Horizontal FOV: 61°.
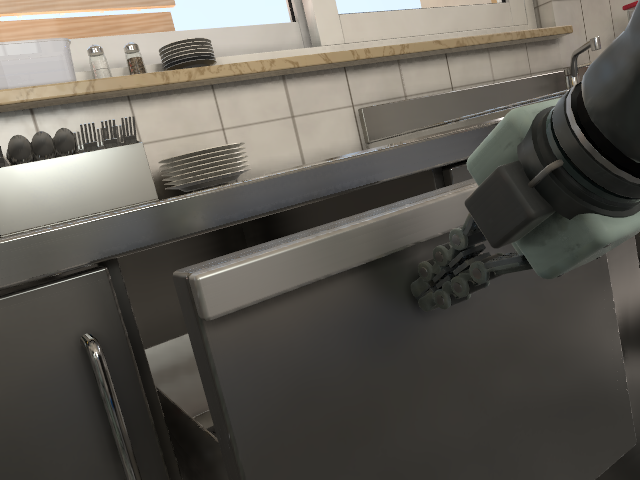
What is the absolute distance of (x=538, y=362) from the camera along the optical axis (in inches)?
19.78

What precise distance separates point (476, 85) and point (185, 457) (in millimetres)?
1542

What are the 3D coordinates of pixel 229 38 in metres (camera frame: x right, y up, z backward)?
(-0.246, 0.547, -1.471)

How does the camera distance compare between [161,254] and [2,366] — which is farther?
[161,254]

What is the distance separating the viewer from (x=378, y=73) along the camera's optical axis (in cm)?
156.8

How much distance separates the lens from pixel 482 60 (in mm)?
1794

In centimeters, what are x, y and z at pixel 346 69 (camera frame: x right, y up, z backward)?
(7.4, 47.5, -150.9)

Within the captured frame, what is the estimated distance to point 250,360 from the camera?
0.350m

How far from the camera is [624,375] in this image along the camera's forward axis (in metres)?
0.577

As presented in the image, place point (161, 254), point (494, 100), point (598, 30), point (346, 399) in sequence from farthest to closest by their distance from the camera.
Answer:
point (598, 30)
point (494, 100)
point (161, 254)
point (346, 399)

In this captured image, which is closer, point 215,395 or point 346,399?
point 215,395

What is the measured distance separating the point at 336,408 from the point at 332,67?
1237 millimetres

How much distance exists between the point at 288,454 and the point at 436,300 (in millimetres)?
149

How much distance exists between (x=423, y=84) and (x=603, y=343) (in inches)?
49.05

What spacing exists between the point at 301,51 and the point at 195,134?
43.9 centimetres

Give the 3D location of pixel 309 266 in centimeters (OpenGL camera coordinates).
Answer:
(-0.7, -1.7, -35.6)

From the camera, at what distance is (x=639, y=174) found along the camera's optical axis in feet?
0.810

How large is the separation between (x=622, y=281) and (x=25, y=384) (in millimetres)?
910

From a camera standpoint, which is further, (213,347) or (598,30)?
(598,30)

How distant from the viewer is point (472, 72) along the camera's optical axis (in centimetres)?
177.0

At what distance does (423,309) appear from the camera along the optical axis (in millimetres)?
414

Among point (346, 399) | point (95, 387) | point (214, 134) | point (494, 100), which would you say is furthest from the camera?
point (494, 100)

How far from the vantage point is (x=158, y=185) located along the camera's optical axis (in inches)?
48.69
